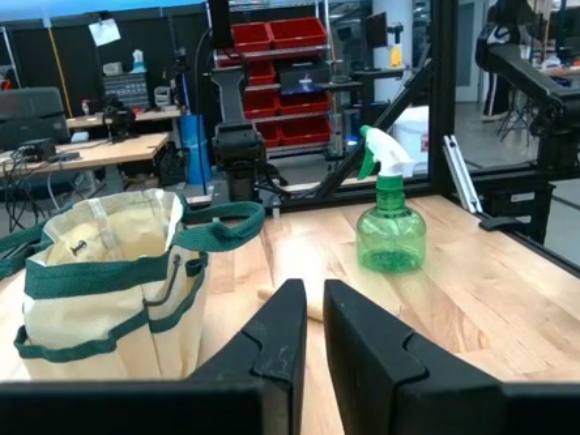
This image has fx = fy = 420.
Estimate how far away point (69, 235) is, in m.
0.378
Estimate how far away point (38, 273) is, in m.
0.250
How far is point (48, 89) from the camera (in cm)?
297.2
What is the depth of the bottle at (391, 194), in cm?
49.8
